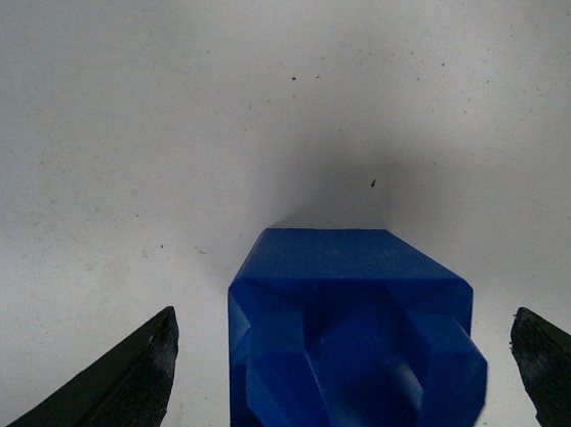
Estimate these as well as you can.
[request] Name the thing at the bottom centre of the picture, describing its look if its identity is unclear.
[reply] a blue, angular, faceted object
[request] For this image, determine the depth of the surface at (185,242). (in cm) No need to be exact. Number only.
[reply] 14
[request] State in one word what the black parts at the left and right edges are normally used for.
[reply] gripping
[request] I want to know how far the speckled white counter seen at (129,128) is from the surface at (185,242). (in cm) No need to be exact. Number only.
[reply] 4
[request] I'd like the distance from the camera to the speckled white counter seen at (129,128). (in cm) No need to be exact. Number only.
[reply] 14
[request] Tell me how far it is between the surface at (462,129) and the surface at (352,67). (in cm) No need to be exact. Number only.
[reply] 4
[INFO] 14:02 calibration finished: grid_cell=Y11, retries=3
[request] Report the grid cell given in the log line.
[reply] The grid cell in the log line is Y11.
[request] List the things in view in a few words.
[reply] blue angular object, black gripper fingers, speckled pale surface
